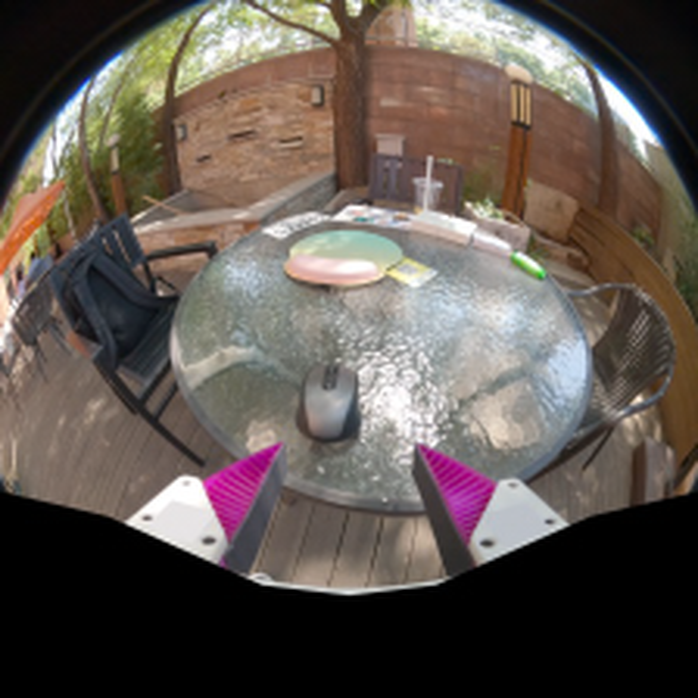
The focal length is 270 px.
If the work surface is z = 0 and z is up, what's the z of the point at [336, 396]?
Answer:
It's 0.033 m up.
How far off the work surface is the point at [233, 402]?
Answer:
Its height is 0.000 m.
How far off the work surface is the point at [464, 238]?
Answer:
It's 0.017 m up.
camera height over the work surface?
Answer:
It's 0.241 m up.
